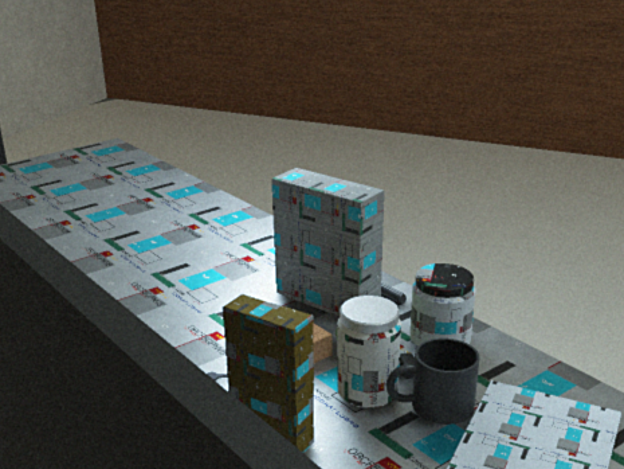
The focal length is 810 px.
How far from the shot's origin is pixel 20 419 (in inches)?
22.97

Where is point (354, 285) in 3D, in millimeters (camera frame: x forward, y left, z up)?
(1169, -62, -74)

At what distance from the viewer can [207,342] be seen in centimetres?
114.9

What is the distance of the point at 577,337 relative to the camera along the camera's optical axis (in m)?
2.717

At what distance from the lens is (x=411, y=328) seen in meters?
1.134

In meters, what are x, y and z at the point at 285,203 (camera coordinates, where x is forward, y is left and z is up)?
(1.203, 0.040, 0.045)

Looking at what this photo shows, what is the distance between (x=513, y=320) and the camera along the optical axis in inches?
111.24

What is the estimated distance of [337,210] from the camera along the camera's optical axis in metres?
1.143

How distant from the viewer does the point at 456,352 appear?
101.1 centimetres

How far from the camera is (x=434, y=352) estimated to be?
3.330ft

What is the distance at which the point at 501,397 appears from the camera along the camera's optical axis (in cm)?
100.8

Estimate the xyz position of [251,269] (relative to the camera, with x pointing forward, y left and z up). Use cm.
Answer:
(135.9, 10.2, -5.9)

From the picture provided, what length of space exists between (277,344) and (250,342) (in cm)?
3.8
